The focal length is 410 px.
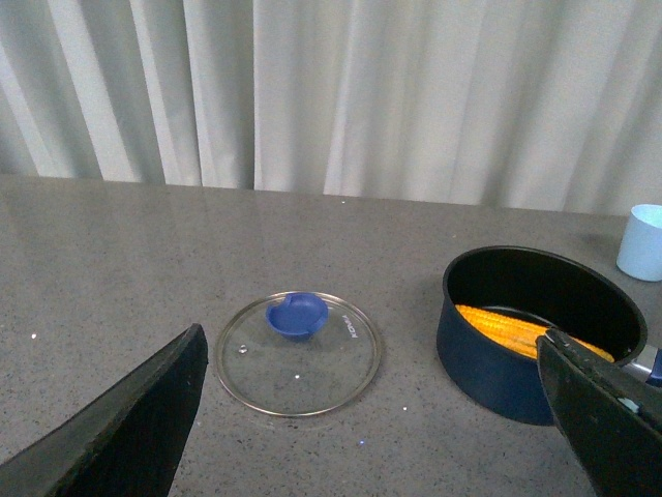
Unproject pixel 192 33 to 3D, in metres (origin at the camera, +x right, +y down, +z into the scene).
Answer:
(-0.202, -0.325, 0.602)

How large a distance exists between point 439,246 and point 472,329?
27.6 cm

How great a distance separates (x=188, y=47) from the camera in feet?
2.026

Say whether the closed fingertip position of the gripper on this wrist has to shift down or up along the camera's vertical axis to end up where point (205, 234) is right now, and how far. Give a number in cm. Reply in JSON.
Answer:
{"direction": "up", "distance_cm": 5.2}

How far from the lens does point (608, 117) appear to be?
2.055 ft

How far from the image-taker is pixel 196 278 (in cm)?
53.3

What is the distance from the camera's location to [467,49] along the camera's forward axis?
58.7cm

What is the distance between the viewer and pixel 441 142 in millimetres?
671

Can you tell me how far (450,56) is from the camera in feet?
1.961

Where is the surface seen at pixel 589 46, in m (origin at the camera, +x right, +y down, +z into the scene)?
(0.359, -0.289, 0.567)

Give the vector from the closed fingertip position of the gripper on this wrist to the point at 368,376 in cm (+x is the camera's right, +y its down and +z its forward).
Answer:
(2.8, 9.5, 29.4)

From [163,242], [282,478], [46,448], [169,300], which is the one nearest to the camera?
[46,448]

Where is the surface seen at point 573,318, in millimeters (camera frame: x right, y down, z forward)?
(255, 67, 429)

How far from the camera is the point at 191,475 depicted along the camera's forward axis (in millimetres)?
311

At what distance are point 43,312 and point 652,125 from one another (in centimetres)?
87.8

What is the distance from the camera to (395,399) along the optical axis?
1.231 ft

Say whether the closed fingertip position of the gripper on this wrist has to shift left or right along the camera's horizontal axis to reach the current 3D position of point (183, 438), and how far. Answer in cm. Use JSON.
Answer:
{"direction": "left", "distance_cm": 4.1}

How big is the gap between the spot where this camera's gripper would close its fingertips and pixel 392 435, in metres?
0.279

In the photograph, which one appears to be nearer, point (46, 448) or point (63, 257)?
point (46, 448)

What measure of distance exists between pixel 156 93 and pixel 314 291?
42.8 centimetres

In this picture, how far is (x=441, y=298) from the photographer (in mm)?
502

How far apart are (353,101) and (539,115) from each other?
289 mm

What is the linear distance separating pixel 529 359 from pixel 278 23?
554 mm

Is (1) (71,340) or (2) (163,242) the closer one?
(1) (71,340)

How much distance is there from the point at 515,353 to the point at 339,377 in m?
0.161

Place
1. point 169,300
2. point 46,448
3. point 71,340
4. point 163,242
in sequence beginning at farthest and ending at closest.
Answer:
point 163,242 → point 169,300 → point 71,340 → point 46,448

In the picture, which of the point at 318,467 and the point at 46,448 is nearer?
the point at 46,448
